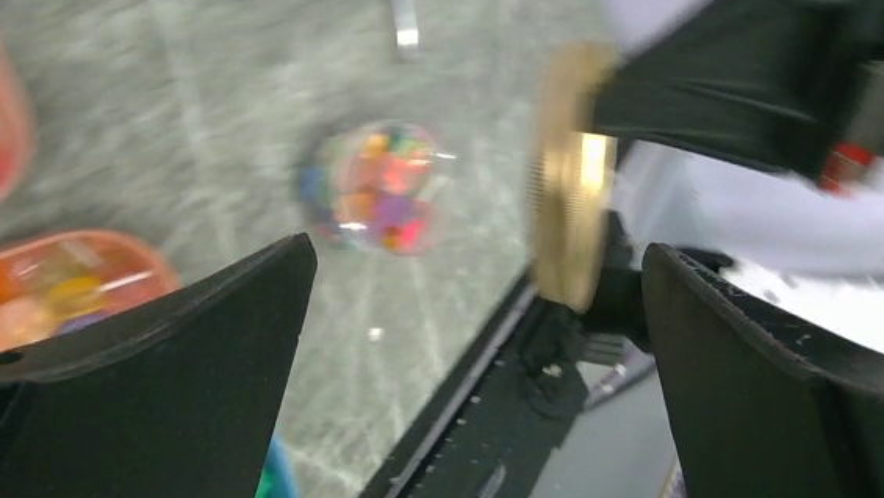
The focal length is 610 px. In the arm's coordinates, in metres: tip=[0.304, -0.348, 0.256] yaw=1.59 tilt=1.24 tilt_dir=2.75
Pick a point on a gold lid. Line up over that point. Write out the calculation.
Gold lid: at (571, 177)
Going straight down, the gripper lands at: (160, 262)
Offset right in the image: about 0.058 m
Offset up in the image: about 0.028 m
Image right, in the arm's axes = (cos(yaw), sin(yaw)) = (cos(1.59), sin(1.59)) = (-0.019, 1.000)
Image up, in the arm's axes = (-sin(yaw), cos(yaw)) = (-1.000, -0.019)
Move = offset right * image right + offset up * image up = 0.058 * (-0.019, 1.000) + 0.028 * (-1.000, -0.019) = (-0.029, 0.057) m
New position = tip + move = (0.304, -0.348) + (-0.029, 0.057) = (0.275, -0.291) m
Length of the move = sqrt((-0.029)^2 + 0.057^2) = 0.064 m
Lined up before the move (within 0.02 m)? 0.064 >= 0.02, so no
